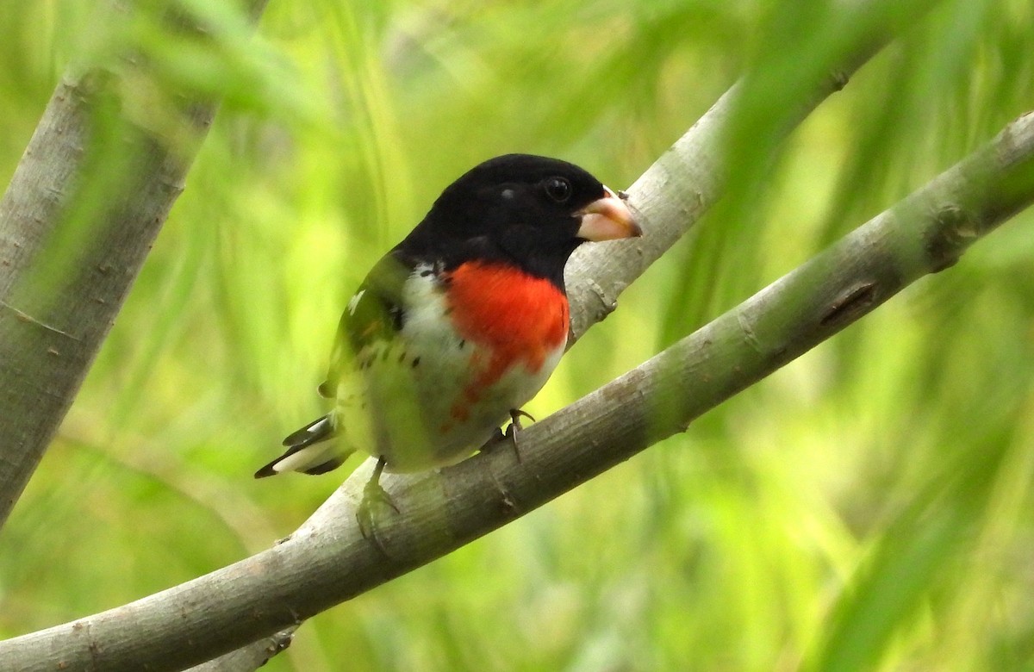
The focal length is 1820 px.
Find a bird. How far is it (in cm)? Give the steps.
Location: (459, 321)
Endpoints: (316, 474), (583, 170)
Size in pixels = √((583 - 316)² + (474 - 170)²) = 405 px
Physical size ≈ 13.4 cm
Depth = focal length × physical size / size in pixels = 1820 × 13.4 / 405 = 60.2 cm
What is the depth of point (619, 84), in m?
0.37
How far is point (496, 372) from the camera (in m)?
0.59
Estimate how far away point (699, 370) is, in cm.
45.6
